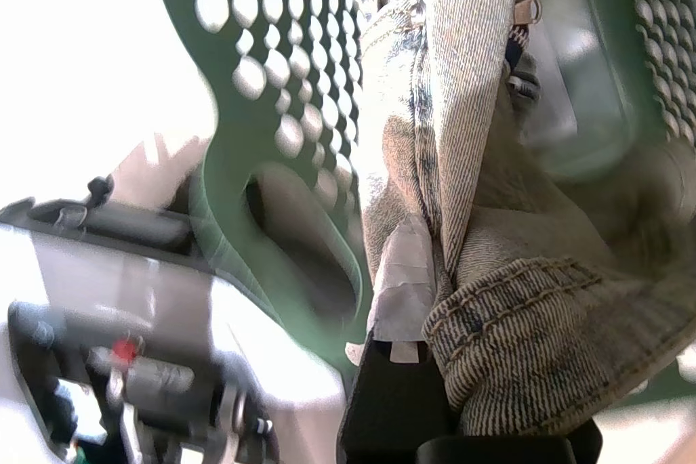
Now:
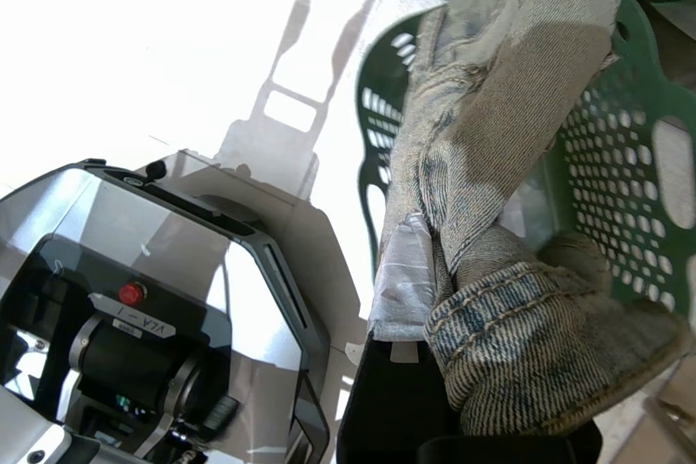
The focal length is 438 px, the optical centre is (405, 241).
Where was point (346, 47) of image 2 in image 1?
out of view
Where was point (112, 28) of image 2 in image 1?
out of view
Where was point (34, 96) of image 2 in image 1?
out of view
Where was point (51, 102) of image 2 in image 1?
out of view
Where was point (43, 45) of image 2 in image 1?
out of view
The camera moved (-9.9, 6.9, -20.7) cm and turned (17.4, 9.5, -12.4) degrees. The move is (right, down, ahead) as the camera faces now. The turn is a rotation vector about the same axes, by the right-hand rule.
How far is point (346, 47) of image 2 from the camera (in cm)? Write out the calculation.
Match in image 1: out of view, so can't triangulate
Depth: about 70.0 cm
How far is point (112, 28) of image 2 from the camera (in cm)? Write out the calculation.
Match in image 1: out of view, so can't triangulate
Depth: about 73.0 cm
